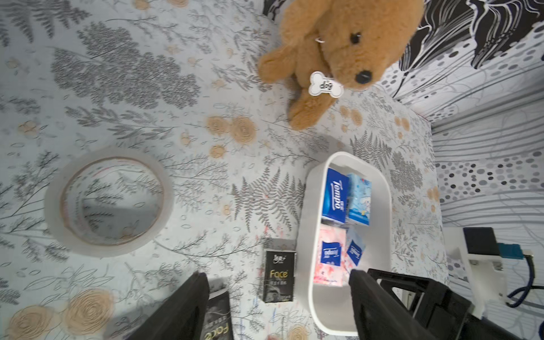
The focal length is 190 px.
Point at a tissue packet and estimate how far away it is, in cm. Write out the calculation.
Position in the image: (359, 191)
Opposite edges: (358, 223), (359, 177)
Size in the image = sqrt((359 - 358)**2 + (223 - 177)**2) = 46 px
Physical size ~ 7.2 cm
Depth = focal length * physical size / size in the image = 190 * 7.2 / 46 = 29.7 cm
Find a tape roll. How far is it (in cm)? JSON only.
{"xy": [110, 194], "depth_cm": 21.7}
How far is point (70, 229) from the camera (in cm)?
16.7
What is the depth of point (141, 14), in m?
0.267
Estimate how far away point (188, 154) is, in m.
0.263
